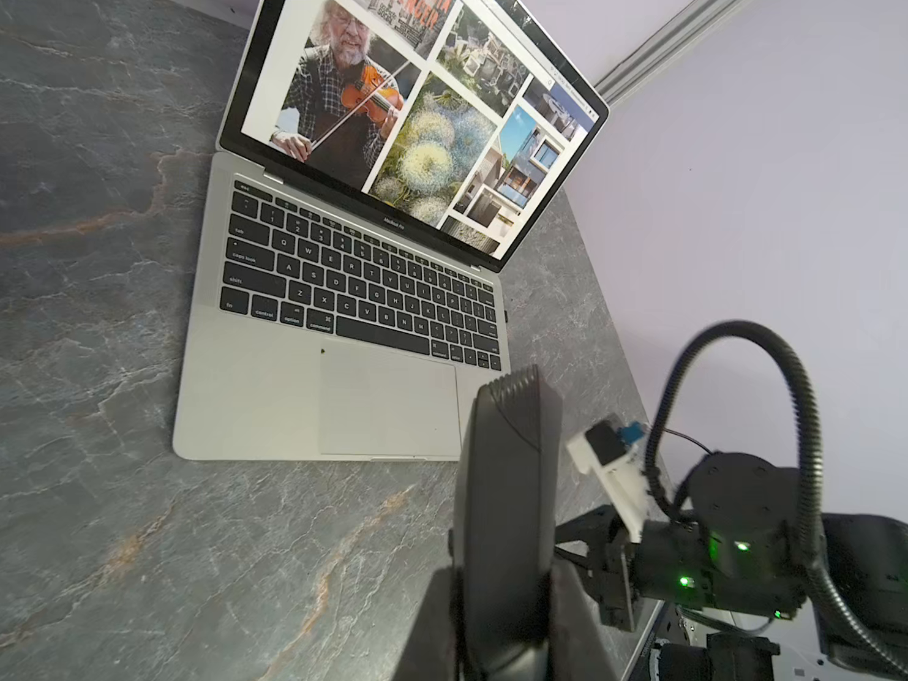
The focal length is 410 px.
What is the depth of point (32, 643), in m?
0.189
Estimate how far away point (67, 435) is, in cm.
21.5
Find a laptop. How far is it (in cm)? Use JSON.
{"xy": [411, 122], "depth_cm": 35.3}
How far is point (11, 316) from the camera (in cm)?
21.3
